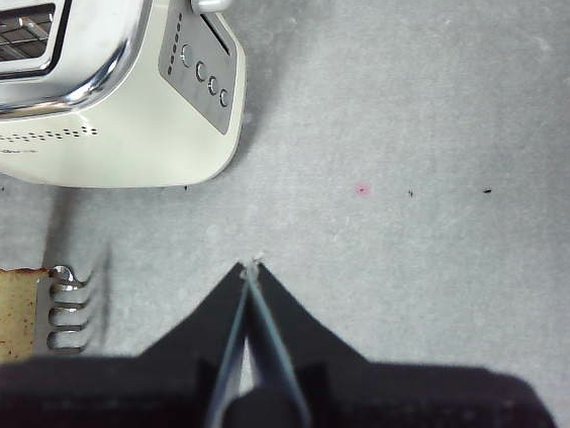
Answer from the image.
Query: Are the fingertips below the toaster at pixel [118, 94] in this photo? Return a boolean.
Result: True
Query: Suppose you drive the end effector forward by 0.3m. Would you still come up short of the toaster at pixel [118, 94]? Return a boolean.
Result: False
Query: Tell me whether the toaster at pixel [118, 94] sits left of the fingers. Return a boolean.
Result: True
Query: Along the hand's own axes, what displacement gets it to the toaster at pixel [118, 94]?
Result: 0.076m left, then 0.027m up, then 0.138m forward
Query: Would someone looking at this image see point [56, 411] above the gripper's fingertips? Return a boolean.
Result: False
